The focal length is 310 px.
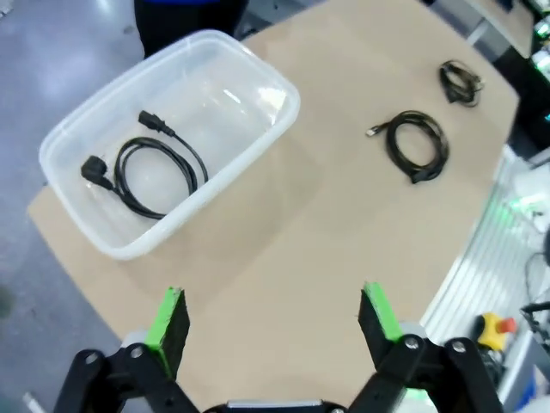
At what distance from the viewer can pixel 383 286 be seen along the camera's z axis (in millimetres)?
473

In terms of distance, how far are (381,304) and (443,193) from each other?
530 millimetres

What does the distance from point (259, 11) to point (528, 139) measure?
92.99 inches

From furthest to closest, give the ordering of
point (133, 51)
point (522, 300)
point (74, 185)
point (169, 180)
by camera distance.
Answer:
point (133, 51)
point (522, 300)
point (169, 180)
point (74, 185)

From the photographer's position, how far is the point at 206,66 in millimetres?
469

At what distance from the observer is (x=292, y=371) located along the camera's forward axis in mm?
408

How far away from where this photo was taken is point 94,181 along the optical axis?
0.394 meters

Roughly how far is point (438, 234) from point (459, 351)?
501mm

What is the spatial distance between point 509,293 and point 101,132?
1.034m

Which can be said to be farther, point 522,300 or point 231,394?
point 522,300

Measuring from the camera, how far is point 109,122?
402mm

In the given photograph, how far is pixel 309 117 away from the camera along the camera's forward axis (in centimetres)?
54.3

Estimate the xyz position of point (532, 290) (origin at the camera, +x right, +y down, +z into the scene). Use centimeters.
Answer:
(80.9, 24.3, 71.1)

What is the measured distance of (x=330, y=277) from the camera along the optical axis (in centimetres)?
46.1

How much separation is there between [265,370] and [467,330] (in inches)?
21.67

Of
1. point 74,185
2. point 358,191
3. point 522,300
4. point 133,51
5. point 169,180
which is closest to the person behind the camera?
point 74,185

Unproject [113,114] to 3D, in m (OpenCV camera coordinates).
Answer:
(-0.234, -0.143, 0.395)

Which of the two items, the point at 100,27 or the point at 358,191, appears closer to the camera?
the point at 358,191

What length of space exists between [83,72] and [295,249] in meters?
1.762

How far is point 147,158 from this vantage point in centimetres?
45.3

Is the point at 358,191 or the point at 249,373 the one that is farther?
the point at 358,191

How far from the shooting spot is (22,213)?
1179 mm

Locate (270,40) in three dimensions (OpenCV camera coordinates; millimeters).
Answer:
(-8, -361, 588)
